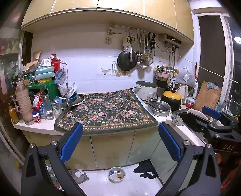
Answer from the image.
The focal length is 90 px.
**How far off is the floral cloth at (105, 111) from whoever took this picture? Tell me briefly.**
From the lens, the floral cloth at (105, 111) is about 0.745 m away.

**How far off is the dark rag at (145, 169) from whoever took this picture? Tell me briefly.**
From the lens, the dark rag at (145, 169) is about 0.853 m away.

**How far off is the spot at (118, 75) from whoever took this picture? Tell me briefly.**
From the lens, the spot at (118, 75) is about 1.001 m away.

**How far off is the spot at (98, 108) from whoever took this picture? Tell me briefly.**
From the lens, the spot at (98, 108) is about 0.775 m away.

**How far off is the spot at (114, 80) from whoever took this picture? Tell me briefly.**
From the lens, the spot at (114, 80) is about 1.012 m away.

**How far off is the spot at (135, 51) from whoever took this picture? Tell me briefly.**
From the lens, the spot at (135, 51) is about 0.899 m away.

